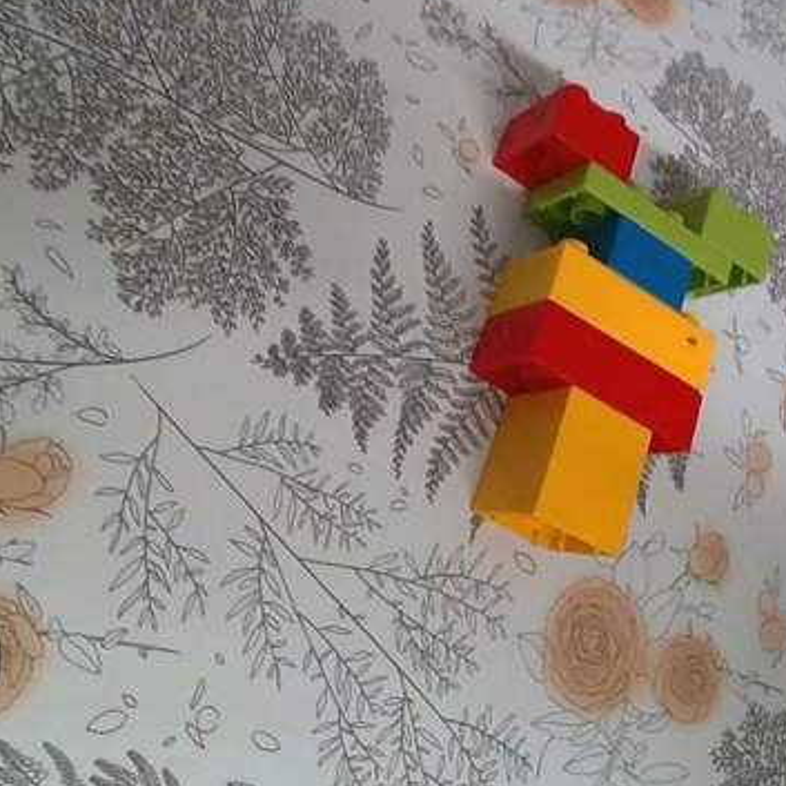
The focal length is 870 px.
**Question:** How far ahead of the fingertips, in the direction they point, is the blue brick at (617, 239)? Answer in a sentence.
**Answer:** The approach depth from the fingertips to the blue brick at (617, 239) is about 0.174 m.

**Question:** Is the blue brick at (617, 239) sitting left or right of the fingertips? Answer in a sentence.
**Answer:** Aligning the TCP with the blue brick at (617, 239) requires a shift to the right.

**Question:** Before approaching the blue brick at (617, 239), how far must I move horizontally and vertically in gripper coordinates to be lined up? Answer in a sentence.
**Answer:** The in-plane displacement from the gripper axis to the blue brick at (617, 239) amounts to 0.065 m right and 0.027 m down.

